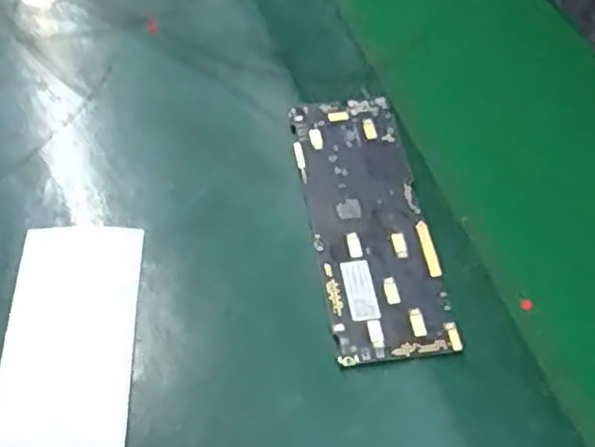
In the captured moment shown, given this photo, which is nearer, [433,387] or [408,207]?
[433,387]

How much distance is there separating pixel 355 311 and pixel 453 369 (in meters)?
0.040

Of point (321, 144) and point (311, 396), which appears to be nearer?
point (311, 396)

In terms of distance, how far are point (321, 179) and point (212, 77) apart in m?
0.081

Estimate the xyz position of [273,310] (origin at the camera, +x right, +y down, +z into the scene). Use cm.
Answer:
(-0.9, 3.3, 27.0)

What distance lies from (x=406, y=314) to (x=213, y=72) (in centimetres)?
15.3

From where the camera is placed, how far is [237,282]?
0.276m

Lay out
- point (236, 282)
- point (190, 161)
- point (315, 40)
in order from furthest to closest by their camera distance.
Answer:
point (315, 40) → point (190, 161) → point (236, 282)

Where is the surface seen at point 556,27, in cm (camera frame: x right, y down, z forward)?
(13.3, -10.1, 39.2)

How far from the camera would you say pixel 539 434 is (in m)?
0.240

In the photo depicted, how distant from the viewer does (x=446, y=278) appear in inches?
10.89

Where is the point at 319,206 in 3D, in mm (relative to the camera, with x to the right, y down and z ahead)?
(8, -7, 296)

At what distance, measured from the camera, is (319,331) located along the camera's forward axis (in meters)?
0.264

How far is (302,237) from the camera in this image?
0.942ft

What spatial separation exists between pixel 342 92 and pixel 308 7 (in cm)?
6.2

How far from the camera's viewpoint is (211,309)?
26.8 cm

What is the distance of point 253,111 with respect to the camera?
12.98 inches

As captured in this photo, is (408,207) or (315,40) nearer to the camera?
(408,207)

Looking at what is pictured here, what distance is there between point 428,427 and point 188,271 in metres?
0.104

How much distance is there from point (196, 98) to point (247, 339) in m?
0.128

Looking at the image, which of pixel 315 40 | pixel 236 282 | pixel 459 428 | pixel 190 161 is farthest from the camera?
pixel 315 40

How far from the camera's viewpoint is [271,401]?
24.8cm

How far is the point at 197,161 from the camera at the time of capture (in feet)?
1.024
